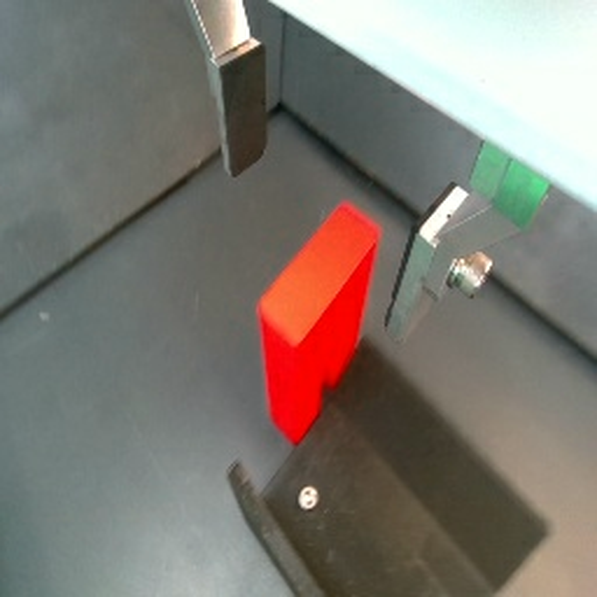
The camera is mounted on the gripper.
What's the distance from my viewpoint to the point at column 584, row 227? 25.4 cm
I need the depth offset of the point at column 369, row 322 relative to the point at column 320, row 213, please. -4.9 cm
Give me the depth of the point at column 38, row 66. 27.3 cm
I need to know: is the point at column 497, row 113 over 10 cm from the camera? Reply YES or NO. NO
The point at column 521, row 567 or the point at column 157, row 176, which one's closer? The point at column 521, row 567
